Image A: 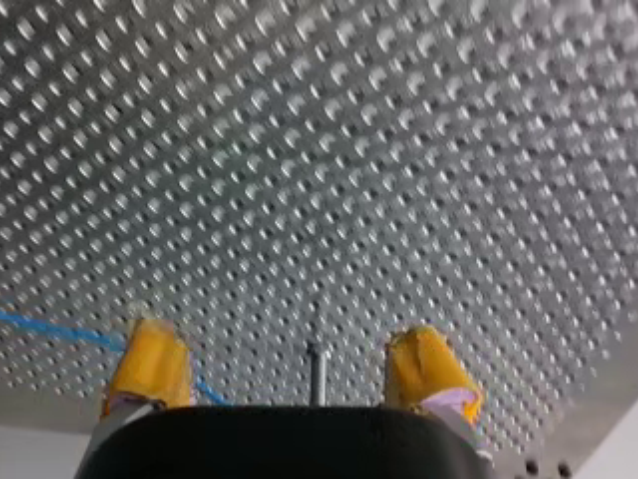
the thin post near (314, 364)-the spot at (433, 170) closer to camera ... The spot at (433, 170)
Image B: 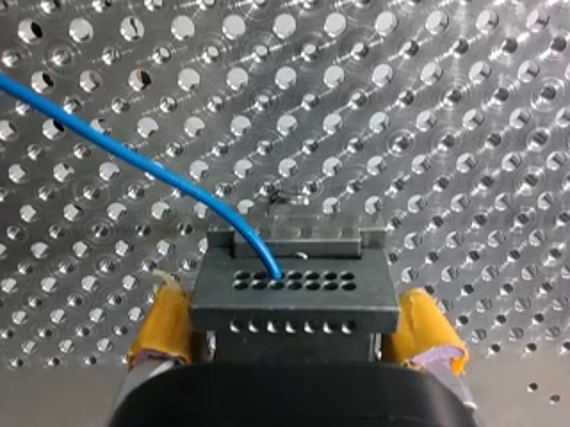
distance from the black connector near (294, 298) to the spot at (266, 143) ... 0.138 metres
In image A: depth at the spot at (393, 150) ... 0.343 metres
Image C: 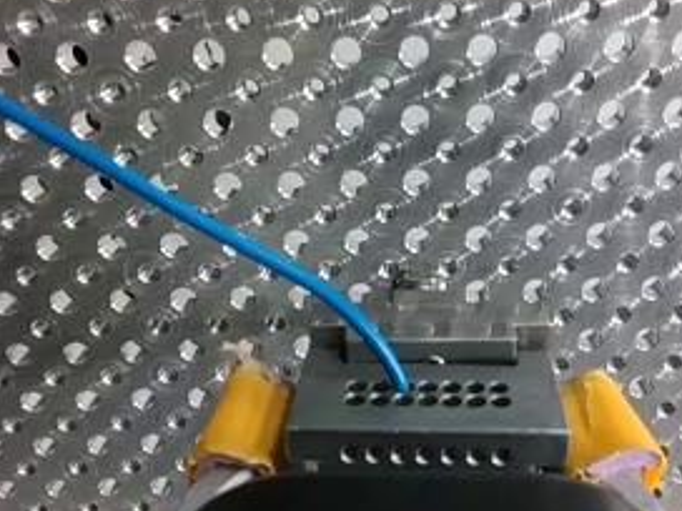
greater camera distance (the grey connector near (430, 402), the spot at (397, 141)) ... The spot at (397, 141)
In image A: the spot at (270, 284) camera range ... 0.412 metres
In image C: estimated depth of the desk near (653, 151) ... 0.230 metres
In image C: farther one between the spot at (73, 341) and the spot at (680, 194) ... The spot at (73, 341)
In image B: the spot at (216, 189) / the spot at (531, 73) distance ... 0.143 metres
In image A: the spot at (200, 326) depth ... 0.444 metres
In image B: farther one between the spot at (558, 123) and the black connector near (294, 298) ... The spot at (558, 123)
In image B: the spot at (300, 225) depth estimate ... 0.118 metres
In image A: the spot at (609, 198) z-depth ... 0.360 metres
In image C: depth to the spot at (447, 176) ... 0.239 metres
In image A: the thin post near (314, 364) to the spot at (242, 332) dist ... 0.059 metres
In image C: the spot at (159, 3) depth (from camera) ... 0.225 metres
